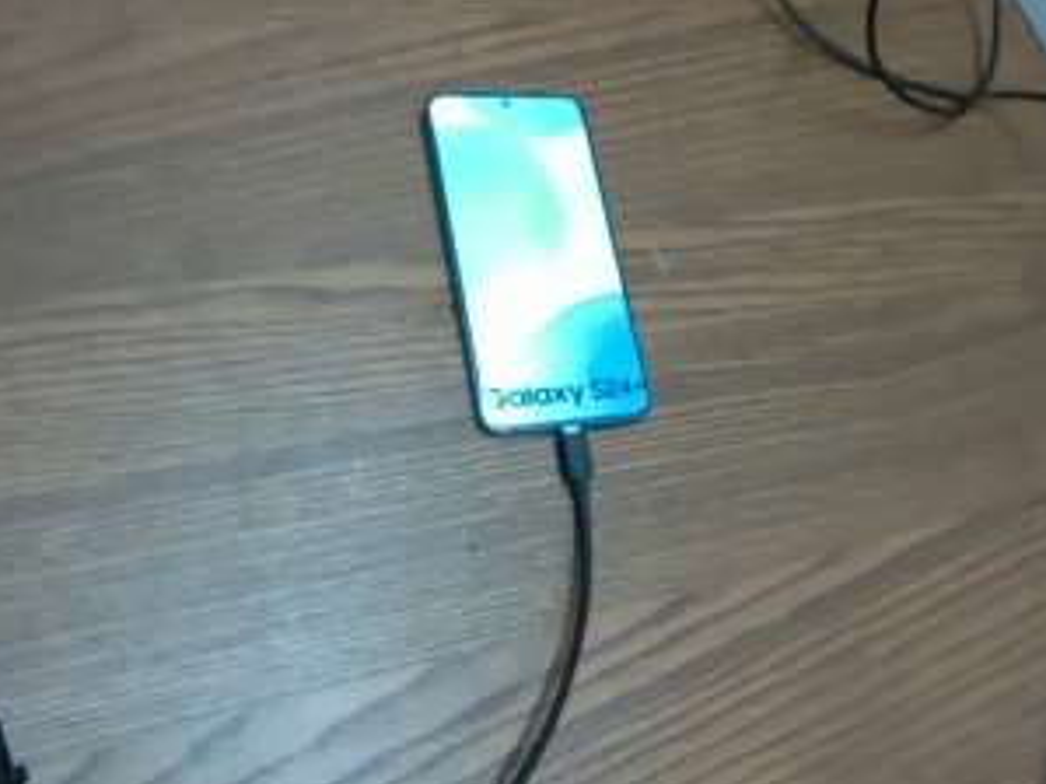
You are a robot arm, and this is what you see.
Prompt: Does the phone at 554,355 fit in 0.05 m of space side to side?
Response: No.

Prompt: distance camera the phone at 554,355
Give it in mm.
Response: Approximately 476 mm.

